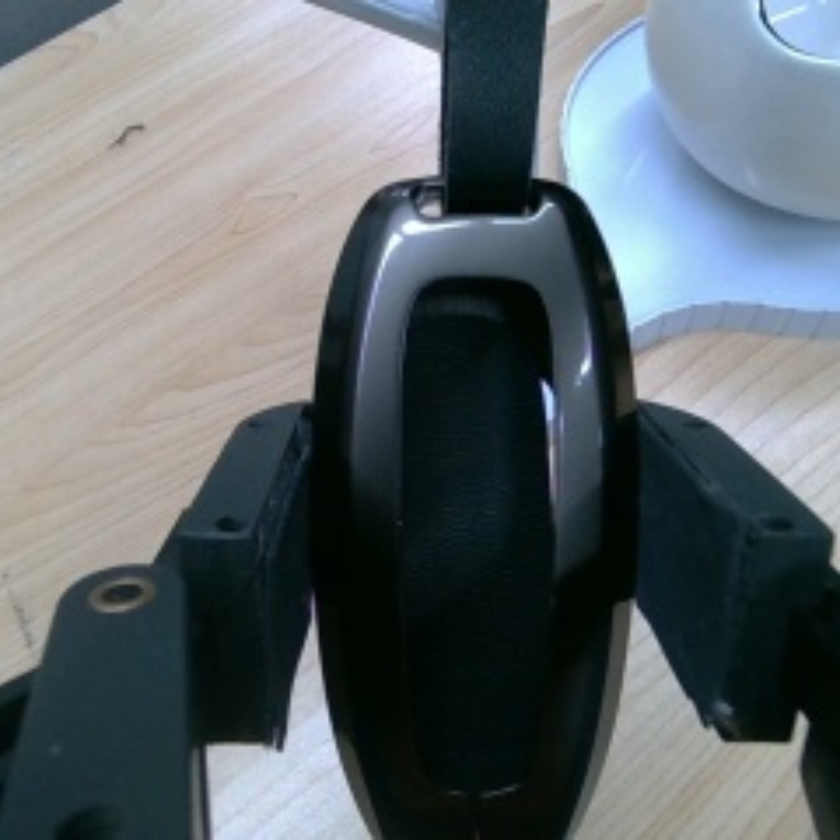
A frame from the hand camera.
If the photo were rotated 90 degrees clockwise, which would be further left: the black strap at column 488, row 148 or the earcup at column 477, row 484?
The earcup.
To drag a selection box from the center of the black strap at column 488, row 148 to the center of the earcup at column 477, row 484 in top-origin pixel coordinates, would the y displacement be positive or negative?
Positive.
